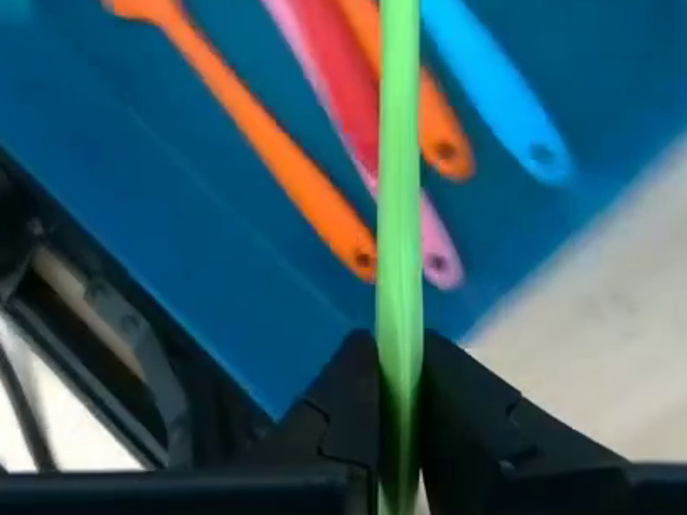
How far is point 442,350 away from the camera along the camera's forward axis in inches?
3.64

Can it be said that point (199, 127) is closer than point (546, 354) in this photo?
No

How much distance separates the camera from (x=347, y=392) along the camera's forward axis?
0.077m

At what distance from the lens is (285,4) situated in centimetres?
21.9

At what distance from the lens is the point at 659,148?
0.190 metres

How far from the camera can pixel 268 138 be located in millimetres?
238

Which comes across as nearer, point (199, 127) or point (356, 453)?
point (356, 453)

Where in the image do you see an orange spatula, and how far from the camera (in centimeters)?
(219,96), 24.2 centimeters

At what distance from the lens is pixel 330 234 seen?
23.9 centimetres

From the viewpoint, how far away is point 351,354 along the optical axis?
92 mm

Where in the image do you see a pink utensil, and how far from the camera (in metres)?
[438,248], 0.227 metres

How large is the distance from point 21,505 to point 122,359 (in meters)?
0.284

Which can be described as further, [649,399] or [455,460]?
[649,399]

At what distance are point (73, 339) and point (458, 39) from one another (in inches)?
10.06

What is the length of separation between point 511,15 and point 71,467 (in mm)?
358

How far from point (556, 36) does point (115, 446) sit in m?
0.314

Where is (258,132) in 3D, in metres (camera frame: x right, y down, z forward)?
(-0.038, -0.055, 0.239)

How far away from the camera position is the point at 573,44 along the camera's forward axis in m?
0.190

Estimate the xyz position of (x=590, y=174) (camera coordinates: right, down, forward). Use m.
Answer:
(0.090, -0.030, 0.199)

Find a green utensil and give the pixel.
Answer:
[399, 164]
